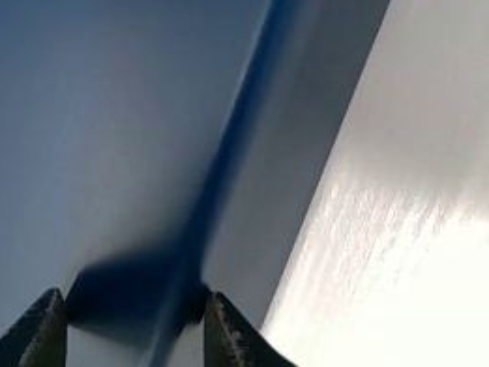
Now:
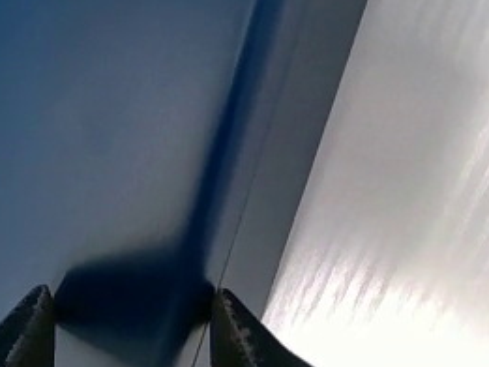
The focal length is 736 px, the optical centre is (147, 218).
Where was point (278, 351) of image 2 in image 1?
on the gripper
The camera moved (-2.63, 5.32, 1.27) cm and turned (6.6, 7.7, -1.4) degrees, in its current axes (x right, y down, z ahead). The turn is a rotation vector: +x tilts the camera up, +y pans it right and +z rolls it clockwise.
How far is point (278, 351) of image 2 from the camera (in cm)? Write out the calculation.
In image 1: it moves with the camera, so can't triangulate
Depth ≈ 10.8 cm
